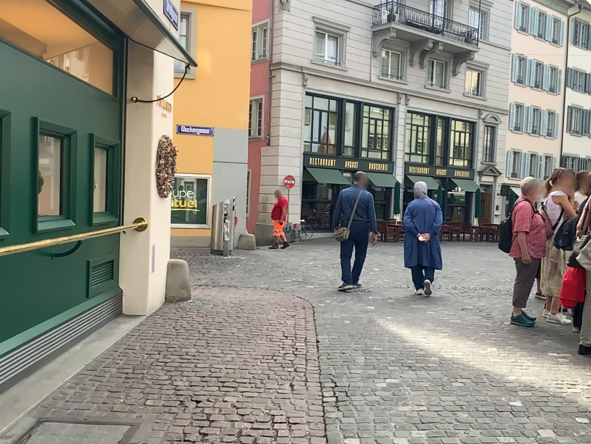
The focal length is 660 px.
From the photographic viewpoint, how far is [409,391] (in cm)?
444

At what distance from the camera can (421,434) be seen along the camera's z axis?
3.66 metres

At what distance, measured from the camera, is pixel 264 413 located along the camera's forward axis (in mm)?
4010

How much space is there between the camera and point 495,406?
409cm

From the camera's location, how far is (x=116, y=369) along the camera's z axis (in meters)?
4.81

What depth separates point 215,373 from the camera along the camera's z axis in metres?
4.80

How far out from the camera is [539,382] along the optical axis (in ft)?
15.0
